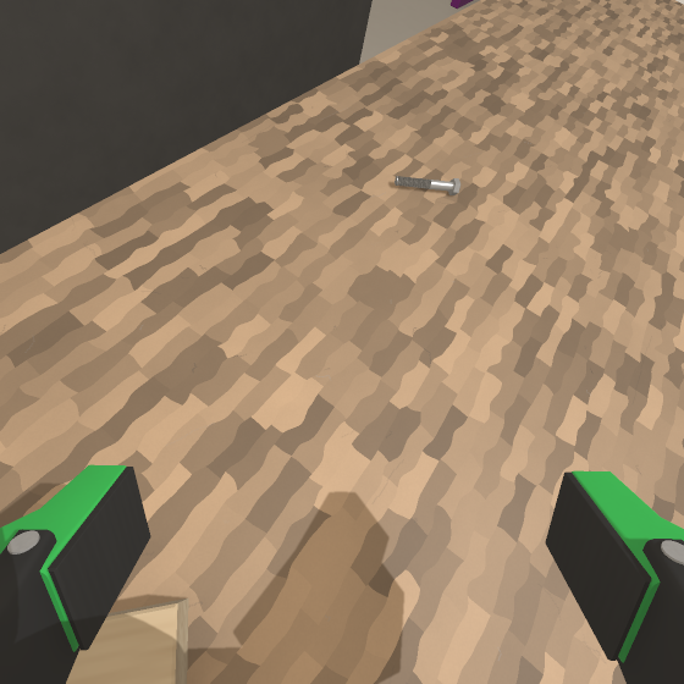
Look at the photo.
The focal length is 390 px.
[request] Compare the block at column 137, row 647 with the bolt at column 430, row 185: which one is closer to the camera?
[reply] block
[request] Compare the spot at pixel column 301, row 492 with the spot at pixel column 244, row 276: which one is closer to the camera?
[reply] spot at pixel column 301, row 492
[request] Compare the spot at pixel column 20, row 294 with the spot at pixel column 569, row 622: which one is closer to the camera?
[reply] spot at pixel column 569, row 622
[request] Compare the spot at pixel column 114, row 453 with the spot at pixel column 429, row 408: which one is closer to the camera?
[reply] spot at pixel column 114, row 453
